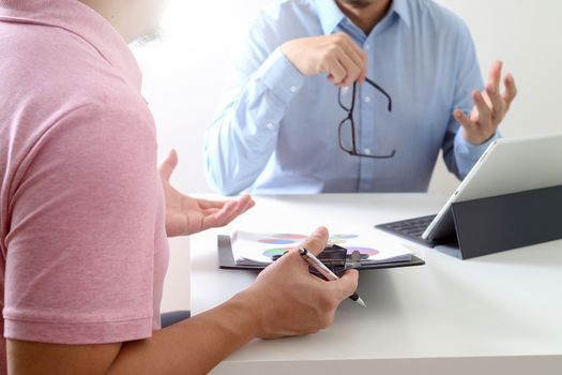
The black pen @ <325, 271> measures 0.01 metres across.
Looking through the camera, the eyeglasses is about 2.00 metres away.
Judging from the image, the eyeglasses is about 0.14 metres long.
